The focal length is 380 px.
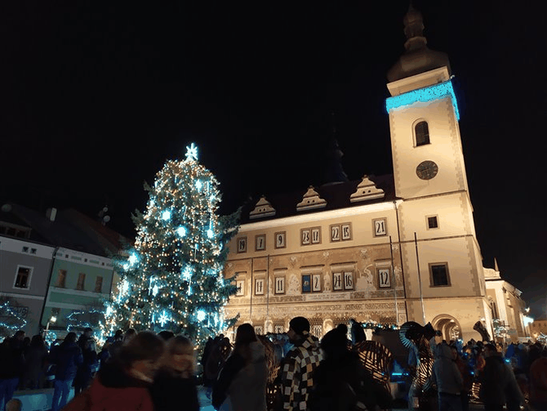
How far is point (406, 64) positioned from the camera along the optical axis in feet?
98.1

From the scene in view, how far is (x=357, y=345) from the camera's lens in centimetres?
534

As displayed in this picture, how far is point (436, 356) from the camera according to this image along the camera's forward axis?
634 centimetres

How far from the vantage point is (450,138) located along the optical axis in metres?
27.7

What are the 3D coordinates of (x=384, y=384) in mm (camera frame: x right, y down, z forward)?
(1360, 2198, 4660)

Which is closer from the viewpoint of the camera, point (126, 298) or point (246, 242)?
point (126, 298)

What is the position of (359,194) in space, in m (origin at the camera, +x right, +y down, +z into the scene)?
(6.76, -0.90, 29.75)

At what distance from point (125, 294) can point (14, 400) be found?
1165 cm

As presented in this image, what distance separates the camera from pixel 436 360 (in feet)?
20.6

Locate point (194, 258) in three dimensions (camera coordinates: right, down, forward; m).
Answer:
(-3.03, 2.04, 14.59)

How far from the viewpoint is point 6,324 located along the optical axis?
2161 centimetres

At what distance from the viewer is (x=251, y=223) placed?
33.0 metres

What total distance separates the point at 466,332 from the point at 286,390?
23408mm

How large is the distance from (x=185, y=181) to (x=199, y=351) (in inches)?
261

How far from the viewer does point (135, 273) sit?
14.4 m

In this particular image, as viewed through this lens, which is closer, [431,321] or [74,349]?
[74,349]

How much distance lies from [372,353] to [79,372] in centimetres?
703

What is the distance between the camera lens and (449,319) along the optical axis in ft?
78.7

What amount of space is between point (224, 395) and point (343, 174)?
4573 centimetres

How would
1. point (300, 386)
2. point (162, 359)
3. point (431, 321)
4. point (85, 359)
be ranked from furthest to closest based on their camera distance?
point (431, 321), point (85, 359), point (300, 386), point (162, 359)

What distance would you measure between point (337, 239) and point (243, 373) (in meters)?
25.4

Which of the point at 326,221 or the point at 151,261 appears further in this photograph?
the point at 326,221

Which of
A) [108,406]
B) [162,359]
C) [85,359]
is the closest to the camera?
[108,406]
